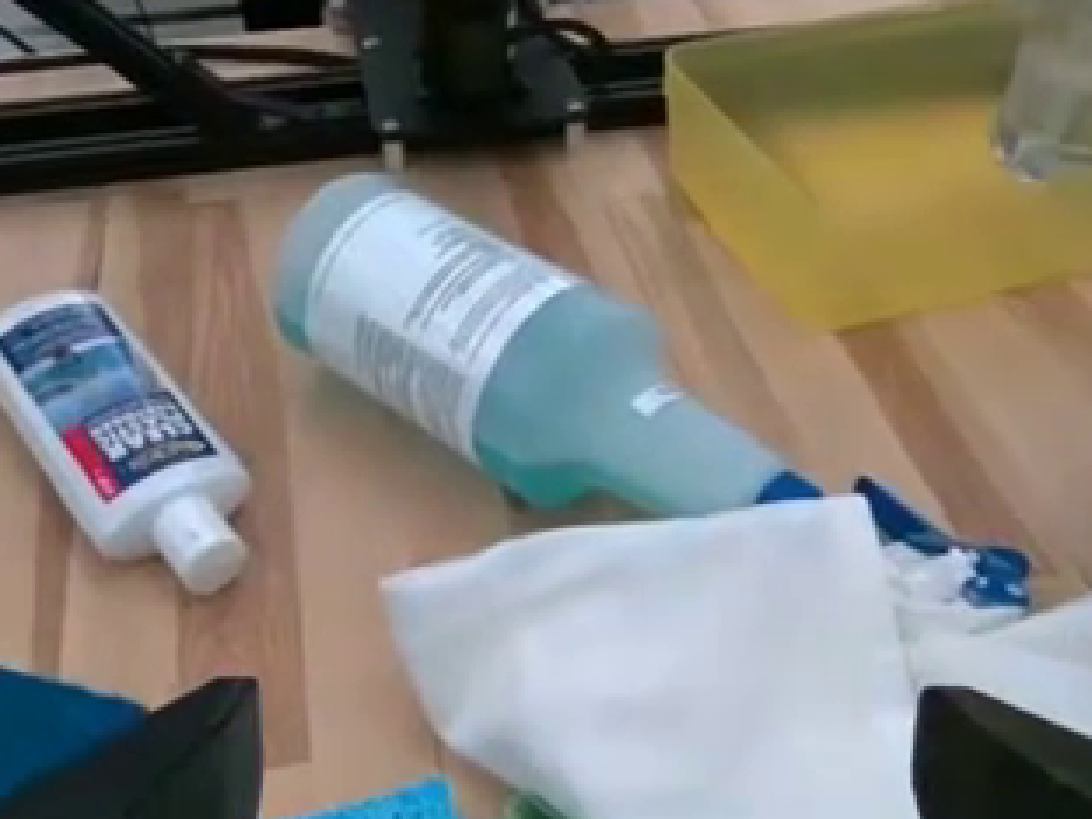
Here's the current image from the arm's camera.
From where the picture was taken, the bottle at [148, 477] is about 44 cm away.
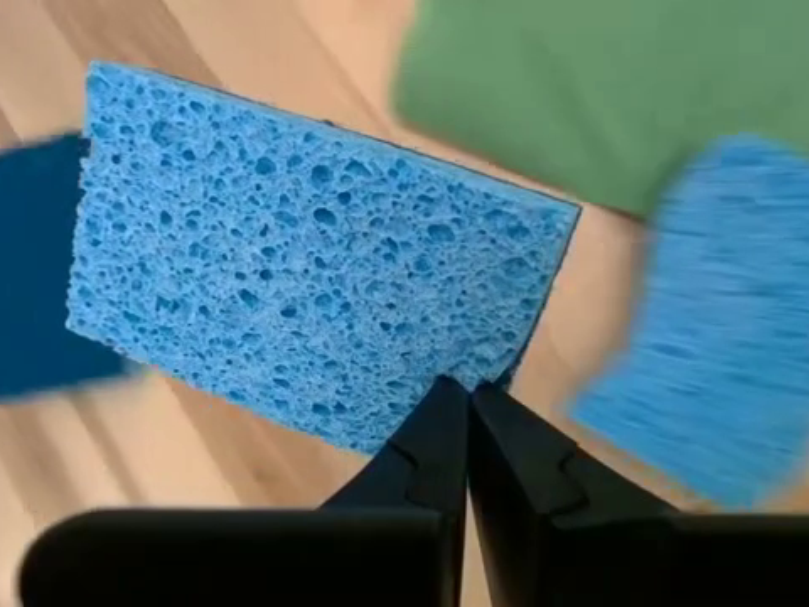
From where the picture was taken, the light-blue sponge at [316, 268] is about 11 cm away.
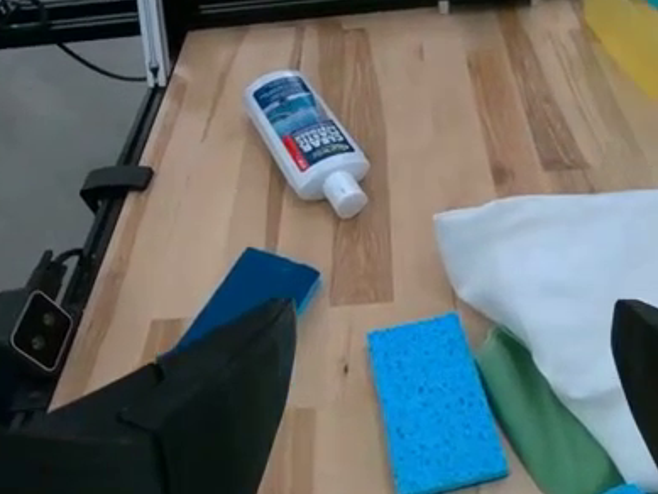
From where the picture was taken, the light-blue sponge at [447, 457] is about 31 cm away.
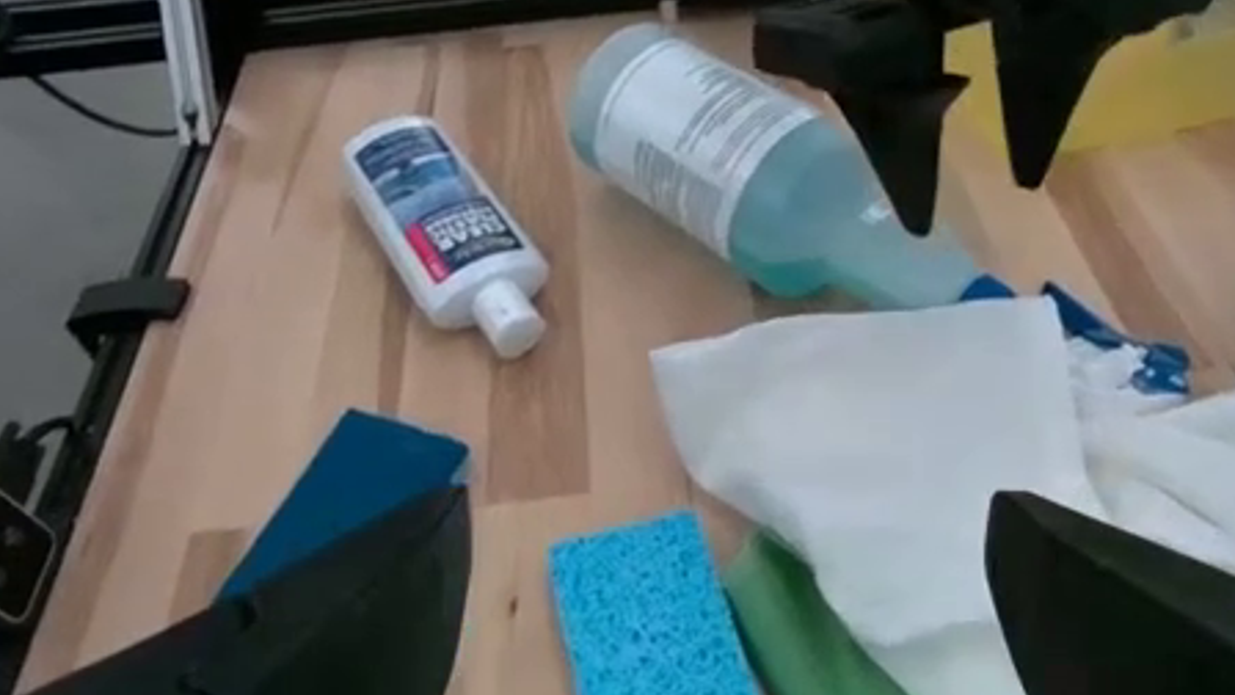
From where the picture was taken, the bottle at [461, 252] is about 45 cm away.
